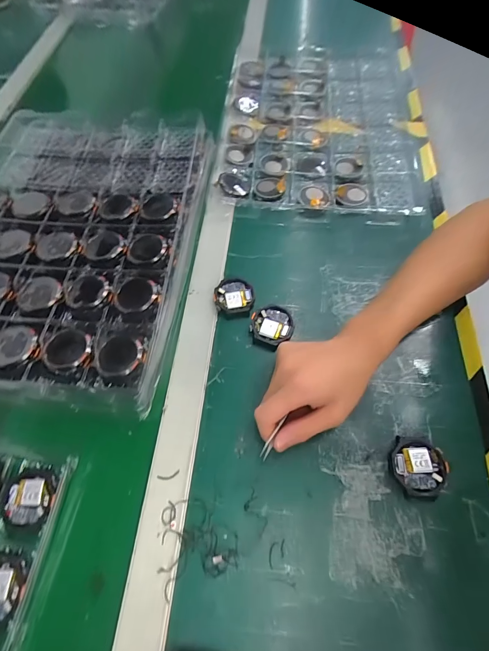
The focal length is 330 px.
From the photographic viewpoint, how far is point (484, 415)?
1.110ft

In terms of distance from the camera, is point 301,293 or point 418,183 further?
point 418,183

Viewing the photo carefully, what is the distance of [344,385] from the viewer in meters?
0.299

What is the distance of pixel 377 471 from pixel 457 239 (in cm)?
26.0

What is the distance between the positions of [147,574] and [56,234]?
0.391m

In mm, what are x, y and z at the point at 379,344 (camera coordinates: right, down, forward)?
(134, 19, 326)

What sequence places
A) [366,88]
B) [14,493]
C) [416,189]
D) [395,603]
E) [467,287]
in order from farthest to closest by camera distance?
[366,88]
[416,189]
[467,287]
[14,493]
[395,603]

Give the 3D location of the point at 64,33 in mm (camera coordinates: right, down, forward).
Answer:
(-476, -774, 868)

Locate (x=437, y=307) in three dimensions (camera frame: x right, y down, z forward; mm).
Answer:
(213, -20, 363)

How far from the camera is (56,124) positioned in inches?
21.09

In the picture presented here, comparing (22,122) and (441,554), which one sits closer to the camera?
(441,554)

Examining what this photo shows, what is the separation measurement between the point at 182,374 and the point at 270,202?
0.880 ft

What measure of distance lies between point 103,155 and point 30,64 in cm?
77.3

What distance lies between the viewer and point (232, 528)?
29.6 centimetres

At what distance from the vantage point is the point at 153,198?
1.414 ft

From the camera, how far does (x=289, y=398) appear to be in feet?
0.941

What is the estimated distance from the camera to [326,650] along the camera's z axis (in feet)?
0.846

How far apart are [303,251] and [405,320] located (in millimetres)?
162

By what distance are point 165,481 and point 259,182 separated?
1.348ft

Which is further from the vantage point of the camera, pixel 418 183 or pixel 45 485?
pixel 418 183

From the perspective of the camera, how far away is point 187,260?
1.450 feet

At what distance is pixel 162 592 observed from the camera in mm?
275

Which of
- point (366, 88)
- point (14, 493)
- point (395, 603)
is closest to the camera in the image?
point (395, 603)
